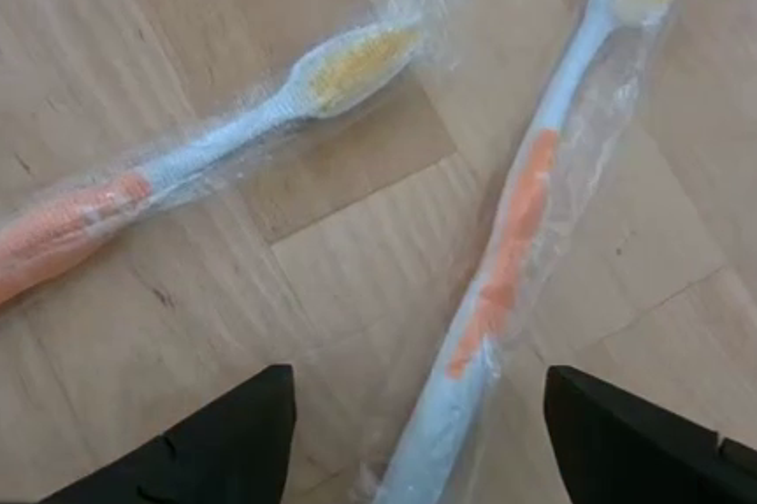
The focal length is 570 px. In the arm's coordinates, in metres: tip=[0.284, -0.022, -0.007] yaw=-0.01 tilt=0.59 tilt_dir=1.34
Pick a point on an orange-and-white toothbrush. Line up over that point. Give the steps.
Orange-and-white toothbrush: at (413, 483)
Going straight down, the gripper lands at: (413, 386)
Gap right in the image: about 0.000 m
Gap up in the image: about -0.019 m
Image right, in the arm's axes = (cos(yaw), sin(yaw)) = (cos(-0.01), sin(-0.01)) = (1.000, -0.010)
Image up, in the arm's axes = (-sin(yaw), cos(yaw)) = (0.010, 1.000)
Move = gap right * image right + gap up * image up = 0.000 * (1.000, -0.010) + (-0.019) * (0.010, 1.000) = (0.000, -0.019) m
Goal = tip + move = (0.284, -0.022) + (0.000, -0.019) = (0.284, -0.041) m
Length of the move = sqrt(0.000^2 + (-0.019)^2) = 0.019 m
Lined up to begin with (within 0.02 m)? 0.019 < 0.02, so yes
